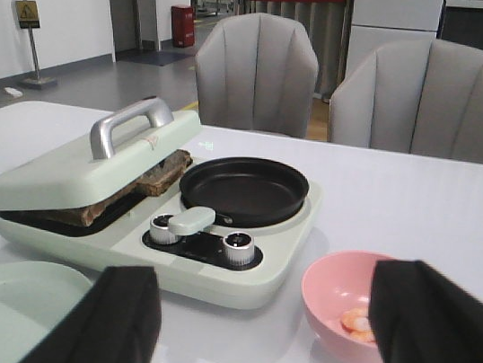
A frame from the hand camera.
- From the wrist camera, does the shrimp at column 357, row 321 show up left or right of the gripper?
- Right
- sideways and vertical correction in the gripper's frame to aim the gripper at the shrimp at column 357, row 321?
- Right: 92 millimetres and down: 205 millimetres
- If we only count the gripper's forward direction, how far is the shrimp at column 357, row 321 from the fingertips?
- Around 247 millimetres
